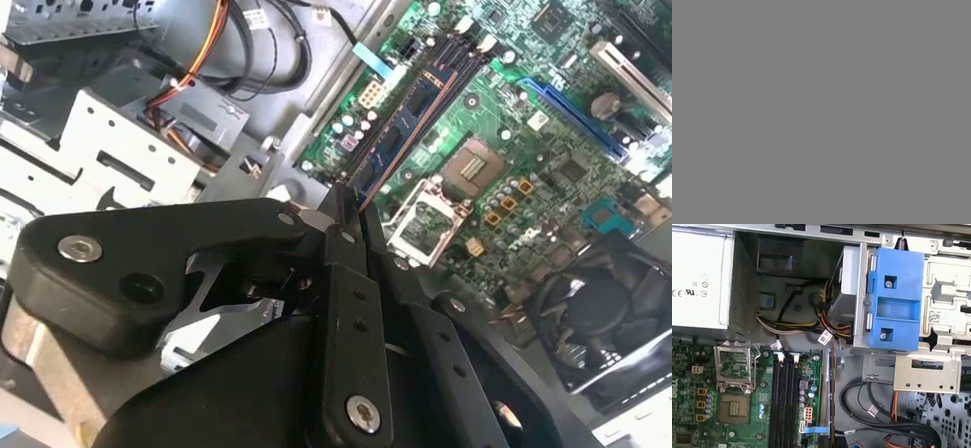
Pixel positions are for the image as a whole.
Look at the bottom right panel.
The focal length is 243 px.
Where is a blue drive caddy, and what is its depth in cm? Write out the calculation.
Position in the image: (898, 292)
Edges: (890, 349), (897, 249)
Size in pixels = sqrt((897 - 890)^2 + (349 - 249)^2) = 100 px
Actual size: about 8.2 cm
Distance = focal length * actual size / size in pixels = 243 * 8.2 / 100 = 19.9 cm
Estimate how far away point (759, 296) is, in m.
0.344
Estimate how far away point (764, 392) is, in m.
0.347
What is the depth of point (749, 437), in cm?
34.7
